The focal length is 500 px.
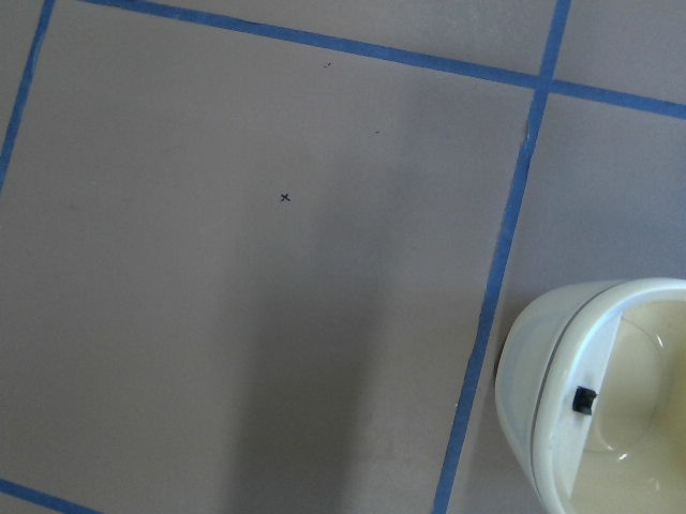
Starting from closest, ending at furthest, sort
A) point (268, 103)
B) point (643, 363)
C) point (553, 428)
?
1. point (553, 428)
2. point (643, 363)
3. point (268, 103)

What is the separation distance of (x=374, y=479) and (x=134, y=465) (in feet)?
0.605

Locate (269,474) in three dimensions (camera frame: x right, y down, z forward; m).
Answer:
(-0.056, 0.164, 0.369)

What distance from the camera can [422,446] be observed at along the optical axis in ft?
1.176

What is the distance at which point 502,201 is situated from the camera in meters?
0.361

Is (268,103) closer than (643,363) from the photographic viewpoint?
No

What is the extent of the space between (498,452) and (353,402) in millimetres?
109

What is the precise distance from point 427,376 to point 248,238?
16.9cm

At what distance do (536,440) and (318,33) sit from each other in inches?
12.54

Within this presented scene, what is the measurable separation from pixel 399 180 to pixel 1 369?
1.148 feet

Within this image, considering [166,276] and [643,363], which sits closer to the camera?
[643,363]

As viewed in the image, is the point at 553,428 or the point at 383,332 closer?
the point at 553,428

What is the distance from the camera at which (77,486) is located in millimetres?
384

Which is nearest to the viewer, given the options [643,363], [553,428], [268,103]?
[553,428]

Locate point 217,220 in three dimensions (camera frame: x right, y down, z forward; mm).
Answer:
(-98, -27, 383)

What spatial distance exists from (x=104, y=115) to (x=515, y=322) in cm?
35.2

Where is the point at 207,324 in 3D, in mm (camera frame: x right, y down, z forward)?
(-105, 54, 380)

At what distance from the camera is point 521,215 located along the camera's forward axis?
1.178ft

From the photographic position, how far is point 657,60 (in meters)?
0.355

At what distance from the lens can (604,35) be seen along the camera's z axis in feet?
1.180

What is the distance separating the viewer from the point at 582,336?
221 millimetres

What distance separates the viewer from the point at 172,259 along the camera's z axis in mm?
385

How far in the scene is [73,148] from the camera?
1.308 feet
